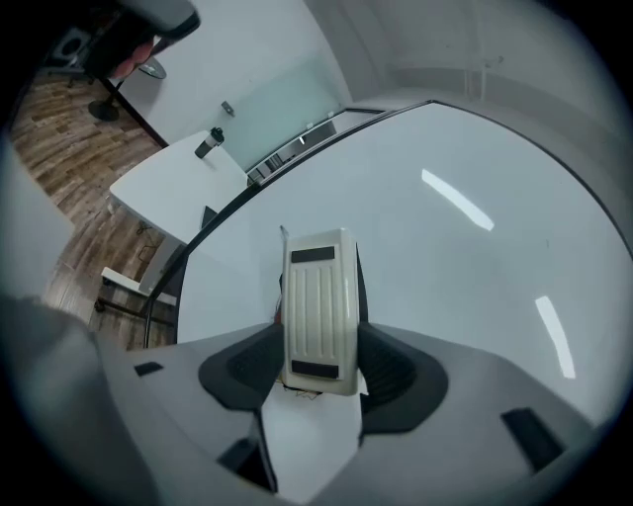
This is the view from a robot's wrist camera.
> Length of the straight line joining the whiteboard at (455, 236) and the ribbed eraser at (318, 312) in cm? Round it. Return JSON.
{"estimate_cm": 15}
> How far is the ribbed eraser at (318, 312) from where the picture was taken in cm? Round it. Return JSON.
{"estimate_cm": 9}
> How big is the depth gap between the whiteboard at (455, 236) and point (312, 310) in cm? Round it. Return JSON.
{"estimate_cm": 3}
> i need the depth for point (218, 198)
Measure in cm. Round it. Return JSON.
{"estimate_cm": 72}
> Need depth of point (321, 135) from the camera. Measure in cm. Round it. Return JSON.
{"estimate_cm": 175}
